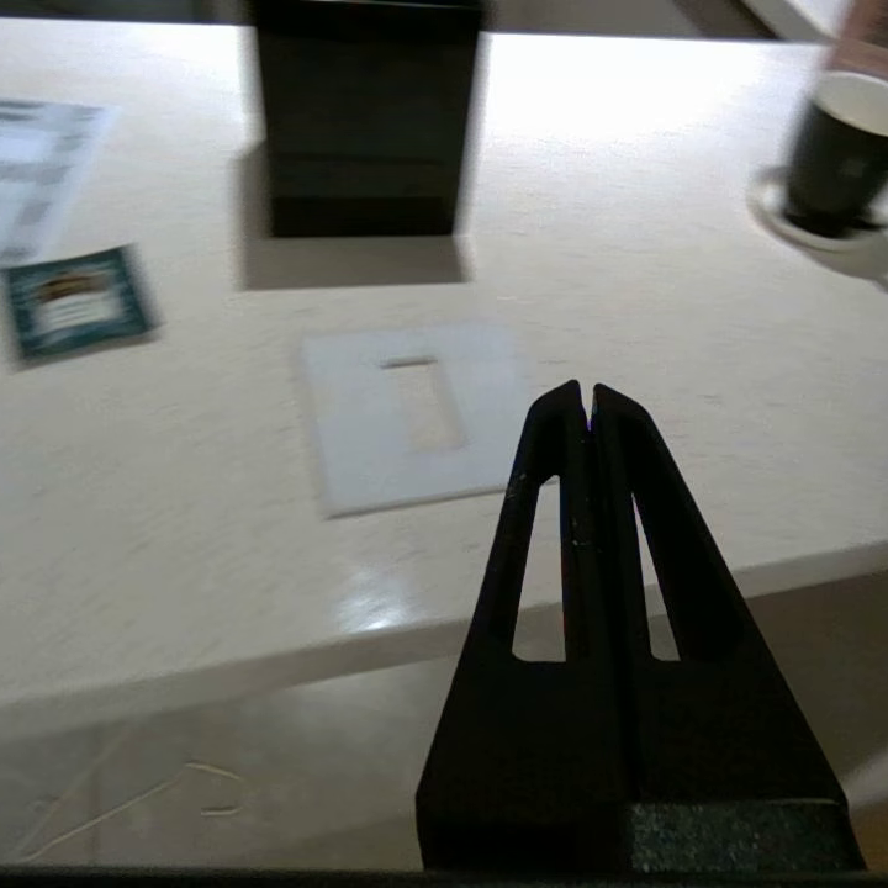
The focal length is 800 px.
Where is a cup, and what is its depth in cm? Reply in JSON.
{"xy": [865, 125], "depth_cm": 60.6}
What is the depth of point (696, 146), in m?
0.690
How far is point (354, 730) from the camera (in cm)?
126.2
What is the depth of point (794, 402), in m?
0.508
